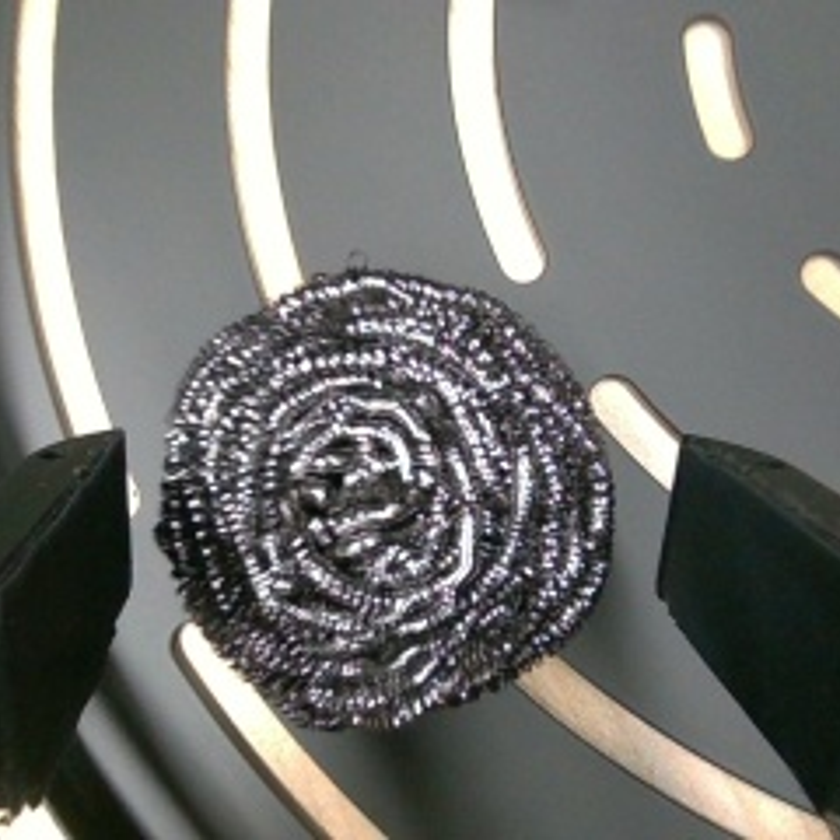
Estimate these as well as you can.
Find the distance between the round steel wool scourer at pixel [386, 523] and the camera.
3.6 inches.
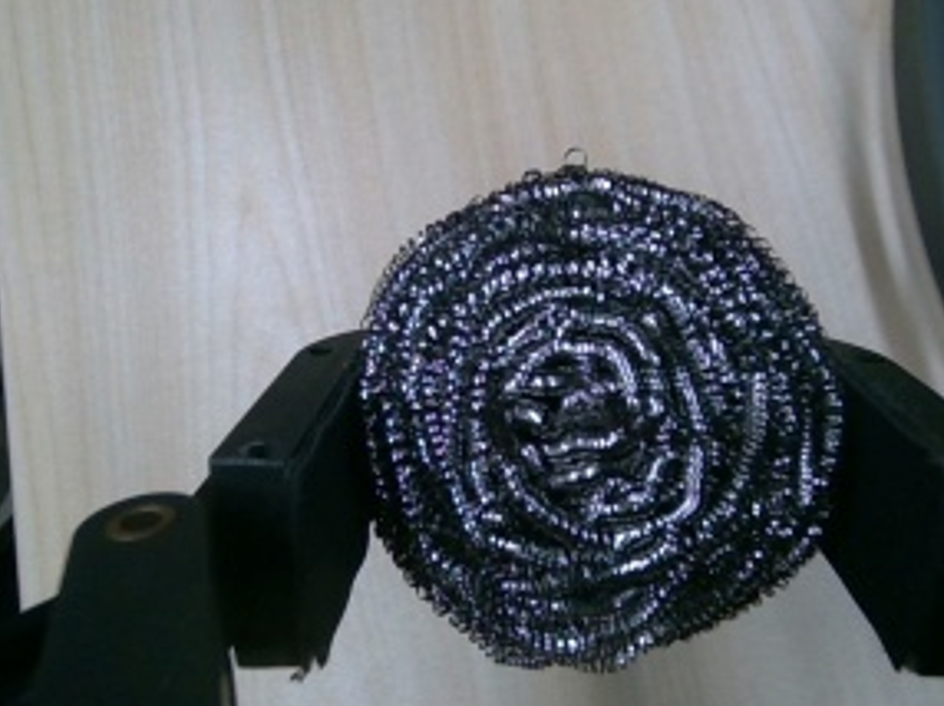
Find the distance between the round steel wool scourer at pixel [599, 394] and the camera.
2.5 inches.
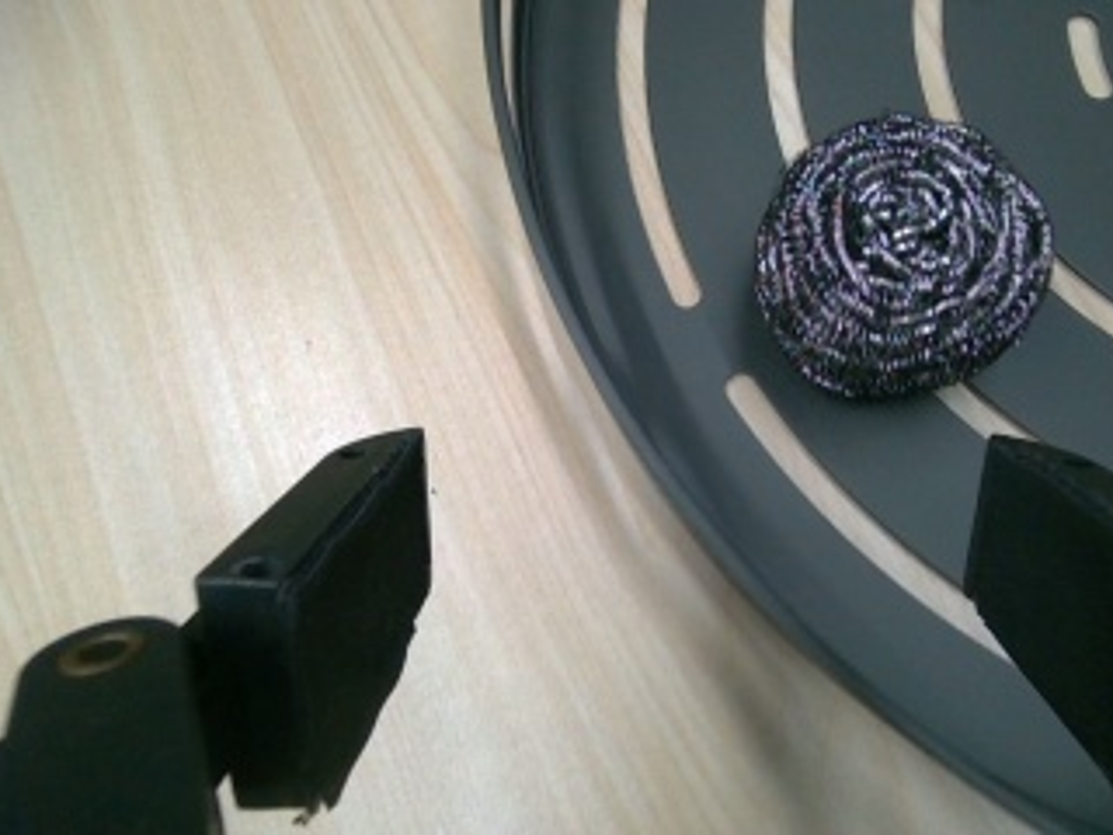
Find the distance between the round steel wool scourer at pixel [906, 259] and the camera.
5.9 inches.
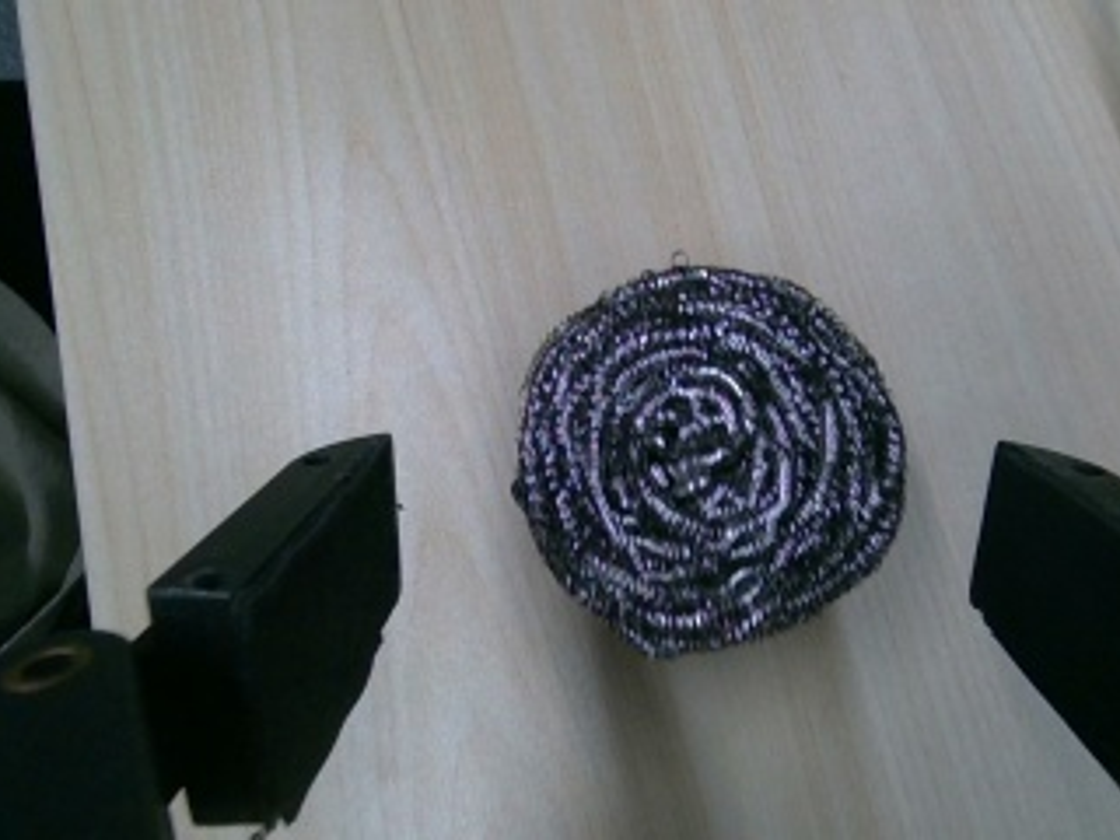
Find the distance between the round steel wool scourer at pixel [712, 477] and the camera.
4.1 inches.
